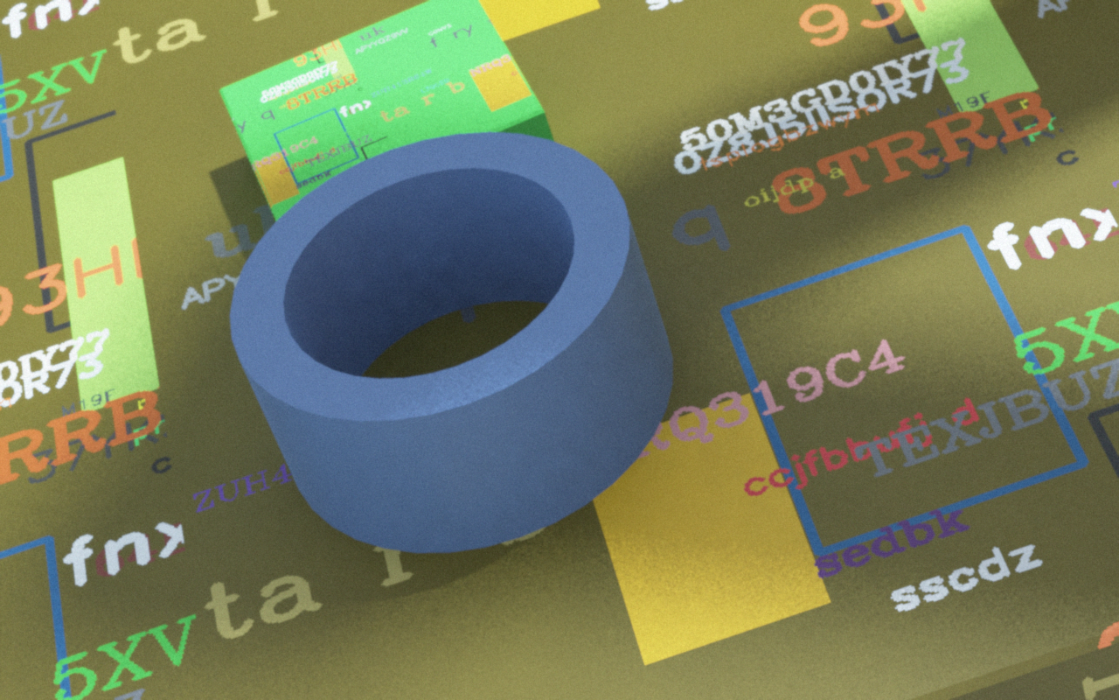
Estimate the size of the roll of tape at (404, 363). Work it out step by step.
Actual span ≈ 10.1 cm
Opposite edges: (268, 420), (644, 265)
Span in pixels = √((644 - 268)² + (420 - 265)²) = 407 px
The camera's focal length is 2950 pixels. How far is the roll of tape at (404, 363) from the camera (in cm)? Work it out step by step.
Distance = focal length × actual span / span in pixels = 2950 × 10.1 / 407 = 73.2 cm
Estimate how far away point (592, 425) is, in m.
0.72
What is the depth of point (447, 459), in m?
0.71
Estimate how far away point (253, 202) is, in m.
0.86
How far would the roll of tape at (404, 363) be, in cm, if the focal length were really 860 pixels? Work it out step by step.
Distance = focal length × actual span / span in pixels = 860 × 10.1 / 407 = 21.3 cm
